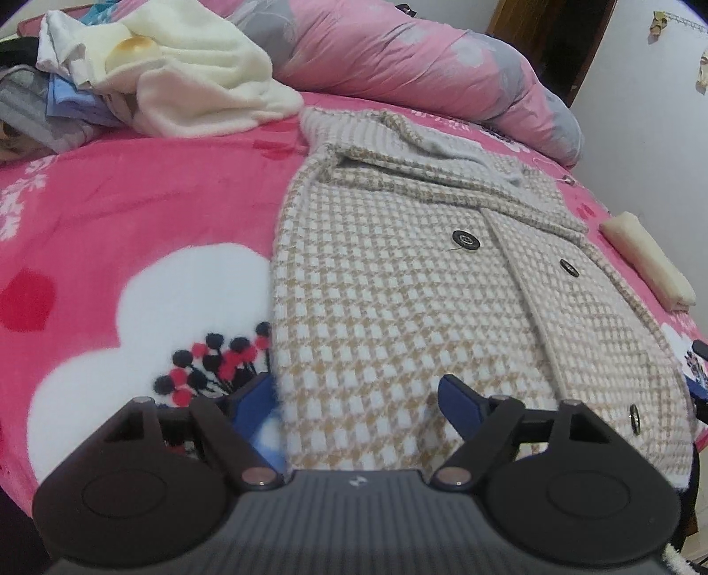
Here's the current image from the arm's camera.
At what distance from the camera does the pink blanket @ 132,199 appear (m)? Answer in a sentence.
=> The estimated depth of the pink blanket @ 132,199 from the camera is 0.222 m.
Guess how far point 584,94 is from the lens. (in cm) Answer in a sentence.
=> The depth of point 584,94 is 139.6 cm.
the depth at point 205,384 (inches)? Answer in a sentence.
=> From the lens, point 205,384 is about 5.9 in away.
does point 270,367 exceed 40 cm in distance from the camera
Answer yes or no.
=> no
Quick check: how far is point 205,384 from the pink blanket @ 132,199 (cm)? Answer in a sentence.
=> The Euclidean distance from point 205,384 to the pink blanket @ 132,199 measures 18.6 cm.
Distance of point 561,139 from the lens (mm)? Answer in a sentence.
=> Along the camera's viewing axis, point 561,139 is 825 mm out.
